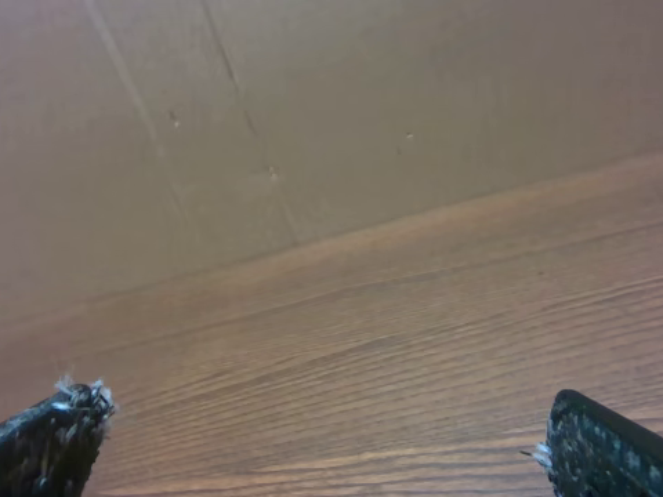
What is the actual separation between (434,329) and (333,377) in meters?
0.10

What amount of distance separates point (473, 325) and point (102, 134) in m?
0.55

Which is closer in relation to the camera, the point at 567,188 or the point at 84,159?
the point at 567,188

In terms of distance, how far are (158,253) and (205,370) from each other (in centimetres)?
30.2

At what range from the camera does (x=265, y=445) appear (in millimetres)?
343

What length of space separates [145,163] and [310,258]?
272 millimetres

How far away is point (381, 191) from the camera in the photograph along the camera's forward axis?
2.024 feet

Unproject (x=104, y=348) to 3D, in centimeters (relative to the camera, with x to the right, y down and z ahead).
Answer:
(-29.3, 12.9, 57.7)

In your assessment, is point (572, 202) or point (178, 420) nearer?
point (178, 420)

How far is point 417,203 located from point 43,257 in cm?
60.2

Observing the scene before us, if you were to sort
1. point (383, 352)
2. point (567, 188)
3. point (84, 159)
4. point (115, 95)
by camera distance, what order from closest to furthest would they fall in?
point (383, 352), point (567, 188), point (115, 95), point (84, 159)

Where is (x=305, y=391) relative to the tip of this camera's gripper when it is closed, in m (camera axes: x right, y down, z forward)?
(-0.022, 0.087, 0.286)

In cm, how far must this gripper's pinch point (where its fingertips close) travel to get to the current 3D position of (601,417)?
5.1

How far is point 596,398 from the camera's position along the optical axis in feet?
0.93

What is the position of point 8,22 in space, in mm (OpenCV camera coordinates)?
(-413, -289, 567)

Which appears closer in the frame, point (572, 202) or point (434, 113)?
point (572, 202)

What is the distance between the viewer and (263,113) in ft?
1.93

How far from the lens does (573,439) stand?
0.09 meters

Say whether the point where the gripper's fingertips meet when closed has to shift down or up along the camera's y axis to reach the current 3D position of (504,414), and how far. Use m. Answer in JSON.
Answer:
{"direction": "down", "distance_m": 0.076}

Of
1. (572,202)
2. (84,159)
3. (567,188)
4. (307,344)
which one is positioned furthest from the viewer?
(84,159)

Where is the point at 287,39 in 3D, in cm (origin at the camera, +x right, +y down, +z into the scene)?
(-5.3, -25.5, 54.4)

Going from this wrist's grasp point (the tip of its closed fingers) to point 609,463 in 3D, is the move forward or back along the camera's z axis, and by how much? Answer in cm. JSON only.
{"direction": "back", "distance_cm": 2.0}

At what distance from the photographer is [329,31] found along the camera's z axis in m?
0.54

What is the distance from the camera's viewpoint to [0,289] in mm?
764

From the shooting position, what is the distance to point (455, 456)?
0.28 m

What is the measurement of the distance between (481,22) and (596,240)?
281mm

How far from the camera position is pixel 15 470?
6.7cm
